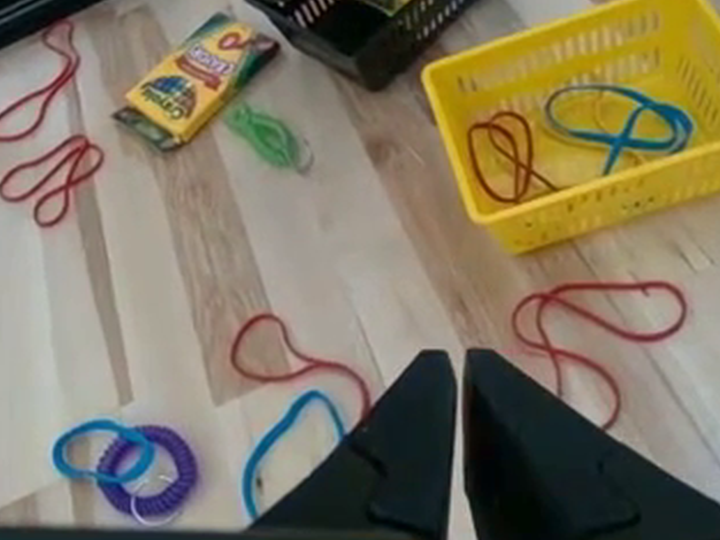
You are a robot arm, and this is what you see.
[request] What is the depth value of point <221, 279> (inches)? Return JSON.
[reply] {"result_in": 17.7}
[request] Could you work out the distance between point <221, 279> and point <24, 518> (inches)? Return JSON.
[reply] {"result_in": 6.5}
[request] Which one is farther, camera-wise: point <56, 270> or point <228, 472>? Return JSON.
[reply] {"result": "point <56, 270>"}
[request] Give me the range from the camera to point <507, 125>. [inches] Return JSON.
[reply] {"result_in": 17.3}
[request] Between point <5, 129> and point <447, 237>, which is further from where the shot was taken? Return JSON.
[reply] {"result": "point <5, 129>"}
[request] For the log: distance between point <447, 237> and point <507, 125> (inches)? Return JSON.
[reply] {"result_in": 3.1}
